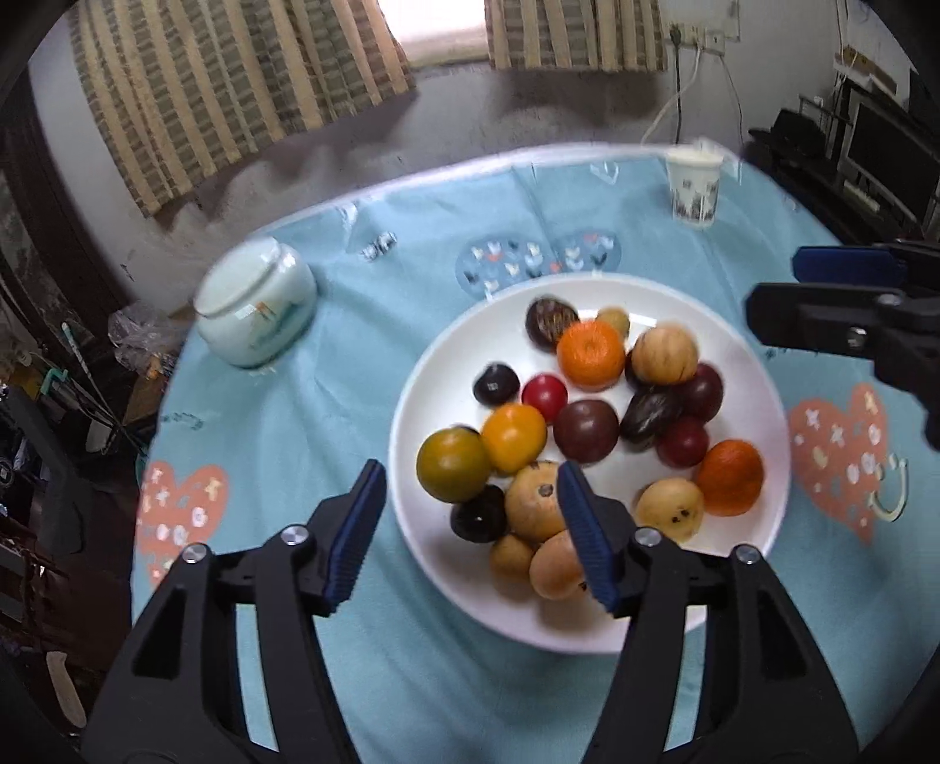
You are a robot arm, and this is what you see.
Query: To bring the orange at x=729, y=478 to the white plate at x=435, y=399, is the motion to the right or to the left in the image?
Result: Left.
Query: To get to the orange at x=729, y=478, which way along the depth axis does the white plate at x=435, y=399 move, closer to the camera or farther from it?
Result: Closer.
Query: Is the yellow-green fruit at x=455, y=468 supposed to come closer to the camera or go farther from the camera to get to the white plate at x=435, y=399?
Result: Farther.
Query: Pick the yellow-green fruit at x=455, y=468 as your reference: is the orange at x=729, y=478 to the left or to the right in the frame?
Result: Right.
